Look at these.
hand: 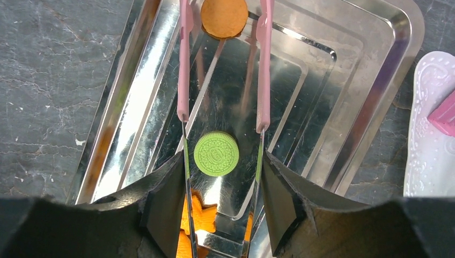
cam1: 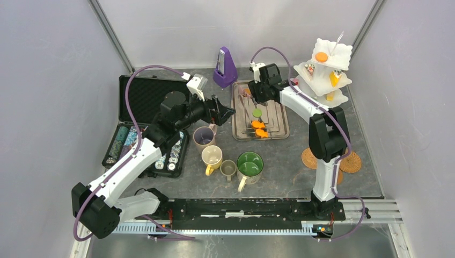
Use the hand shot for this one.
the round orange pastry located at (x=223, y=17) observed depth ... 0.212 m
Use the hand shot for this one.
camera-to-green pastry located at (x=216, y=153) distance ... 0.229 m
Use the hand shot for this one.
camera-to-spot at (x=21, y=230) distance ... 0.032 m
